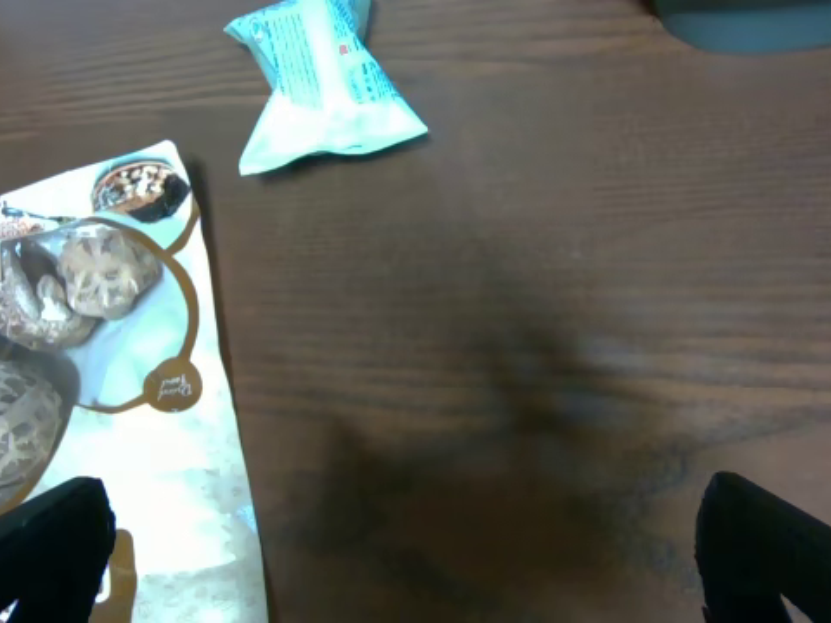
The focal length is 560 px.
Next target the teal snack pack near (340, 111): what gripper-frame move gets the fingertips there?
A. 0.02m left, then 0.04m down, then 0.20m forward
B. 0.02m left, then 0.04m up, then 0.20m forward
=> B. 0.02m left, then 0.04m up, then 0.20m forward
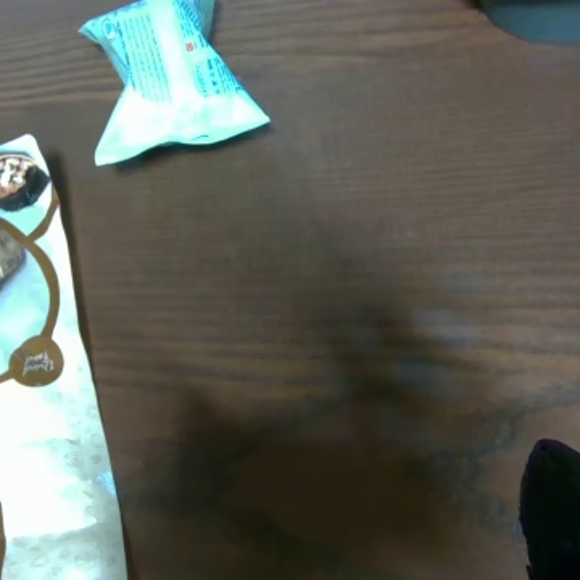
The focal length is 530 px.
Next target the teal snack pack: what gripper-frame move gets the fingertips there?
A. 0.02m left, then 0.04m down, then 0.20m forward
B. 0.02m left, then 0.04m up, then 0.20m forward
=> B. 0.02m left, then 0.04m up, then 0.20m forward
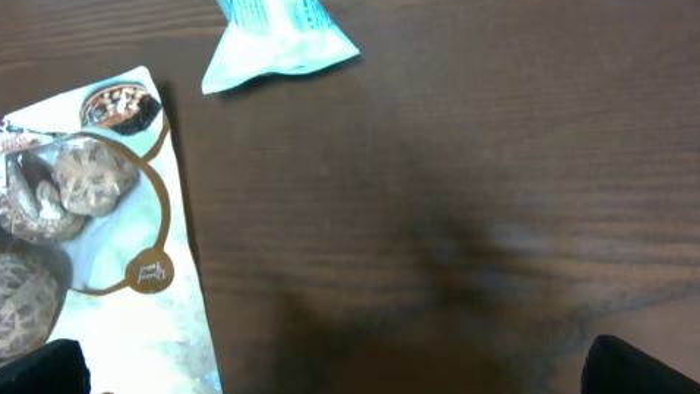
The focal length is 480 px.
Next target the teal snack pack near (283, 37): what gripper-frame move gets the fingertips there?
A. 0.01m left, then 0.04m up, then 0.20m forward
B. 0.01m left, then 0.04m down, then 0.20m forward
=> A. 0.01m left, then 0.04m up, then 0.20m forward
